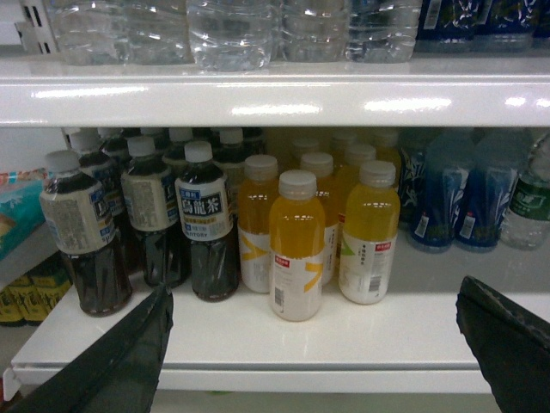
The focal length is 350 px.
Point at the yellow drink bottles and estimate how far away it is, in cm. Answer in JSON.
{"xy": [296, 245], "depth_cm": 37.2}
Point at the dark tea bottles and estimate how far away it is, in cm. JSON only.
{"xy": [202, 224], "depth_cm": 39.8}
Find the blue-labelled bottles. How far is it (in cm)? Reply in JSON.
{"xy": [438, 202], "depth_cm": 52.0}
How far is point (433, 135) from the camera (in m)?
0.524
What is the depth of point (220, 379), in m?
0.381
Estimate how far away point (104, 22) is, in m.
0.294
